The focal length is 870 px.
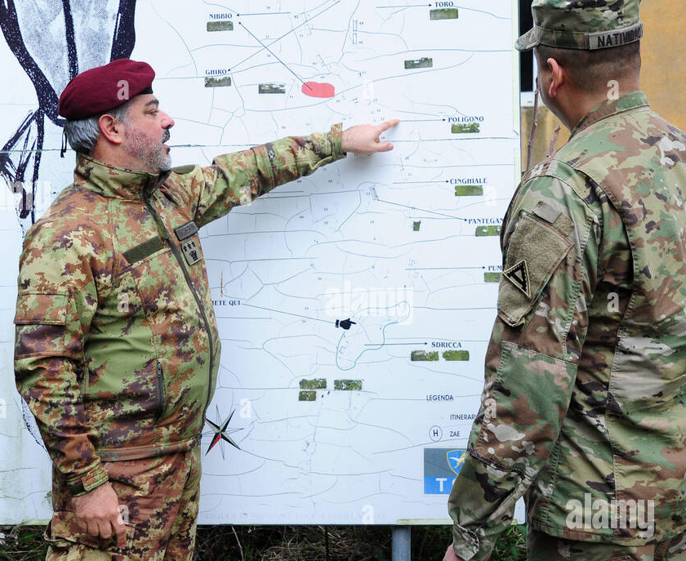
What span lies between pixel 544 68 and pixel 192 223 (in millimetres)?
1152

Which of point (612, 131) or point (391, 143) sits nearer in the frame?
point (612, 131)

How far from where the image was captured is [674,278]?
76.3 inches

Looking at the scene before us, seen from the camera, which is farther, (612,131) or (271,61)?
(271,61)

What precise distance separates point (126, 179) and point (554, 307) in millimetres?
1316

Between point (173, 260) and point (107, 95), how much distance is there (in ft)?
1.65

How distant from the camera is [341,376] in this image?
2908 millimetres

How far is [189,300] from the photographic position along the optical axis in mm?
2579

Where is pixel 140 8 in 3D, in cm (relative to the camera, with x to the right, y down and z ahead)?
(-68, -91, 303)

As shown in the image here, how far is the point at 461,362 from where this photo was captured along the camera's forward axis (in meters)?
2.87

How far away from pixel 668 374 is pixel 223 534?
2.37 meters

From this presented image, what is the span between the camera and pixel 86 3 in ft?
9.98

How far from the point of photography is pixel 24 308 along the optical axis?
7.67ft

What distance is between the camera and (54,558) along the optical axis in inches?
96.8

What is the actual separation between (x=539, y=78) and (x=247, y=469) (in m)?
1.59

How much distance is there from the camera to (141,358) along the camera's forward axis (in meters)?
2.48

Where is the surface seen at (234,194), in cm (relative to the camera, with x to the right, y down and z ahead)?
(-34, -27, 282)

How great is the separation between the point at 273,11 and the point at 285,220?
2.26 feet

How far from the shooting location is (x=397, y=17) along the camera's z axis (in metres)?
2.91

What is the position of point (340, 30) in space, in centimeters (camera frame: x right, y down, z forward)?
(-1, -82, 293)

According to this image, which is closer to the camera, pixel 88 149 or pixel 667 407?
pixel 667 407
